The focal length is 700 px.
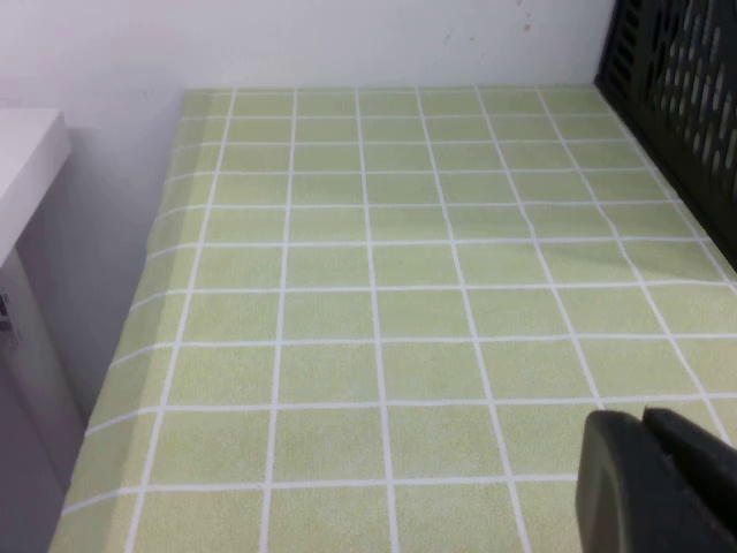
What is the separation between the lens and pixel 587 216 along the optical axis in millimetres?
423

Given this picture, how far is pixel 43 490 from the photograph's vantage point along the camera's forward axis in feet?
2.32

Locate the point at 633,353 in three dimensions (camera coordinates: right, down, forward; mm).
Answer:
(124, 33, 334)

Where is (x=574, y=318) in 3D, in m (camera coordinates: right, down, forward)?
(0.101, 0.017, 0.351)

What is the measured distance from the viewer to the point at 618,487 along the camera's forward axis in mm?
92

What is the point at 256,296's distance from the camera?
0.36 metres

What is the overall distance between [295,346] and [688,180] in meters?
0.27

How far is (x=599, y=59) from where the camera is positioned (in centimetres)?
55.9

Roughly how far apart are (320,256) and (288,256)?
0.02 m

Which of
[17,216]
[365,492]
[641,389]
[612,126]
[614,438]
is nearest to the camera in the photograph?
[614,438]

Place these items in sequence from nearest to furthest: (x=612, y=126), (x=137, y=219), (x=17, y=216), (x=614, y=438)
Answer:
(x=614, y=438)
(x=17, y=216)
(x=612, y=126)
(x=137, y=219)

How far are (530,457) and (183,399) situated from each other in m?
0.15

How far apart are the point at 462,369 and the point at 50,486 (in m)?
0.55

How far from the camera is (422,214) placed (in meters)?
0.42

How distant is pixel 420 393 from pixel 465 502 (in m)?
0.06

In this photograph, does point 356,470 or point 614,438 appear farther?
point 356,470

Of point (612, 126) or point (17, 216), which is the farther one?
point (612, 126)

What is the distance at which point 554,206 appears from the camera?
1.412 feet

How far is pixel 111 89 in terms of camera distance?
53.7cm

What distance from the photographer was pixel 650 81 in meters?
0.48

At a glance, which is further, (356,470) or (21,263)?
(21,263)

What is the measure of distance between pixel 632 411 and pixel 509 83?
0.34 meters

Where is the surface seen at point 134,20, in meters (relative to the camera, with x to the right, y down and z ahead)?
(-0.170, -0.189, 0.508)
